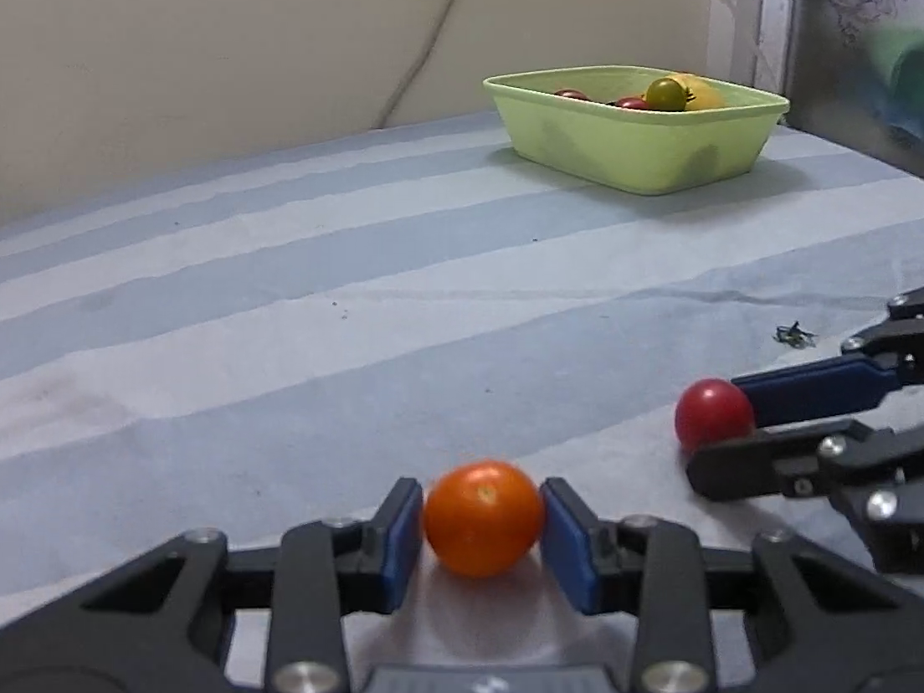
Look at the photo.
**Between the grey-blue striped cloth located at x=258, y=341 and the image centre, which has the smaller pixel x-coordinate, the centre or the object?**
The object

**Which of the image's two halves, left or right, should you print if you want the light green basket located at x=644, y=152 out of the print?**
Left

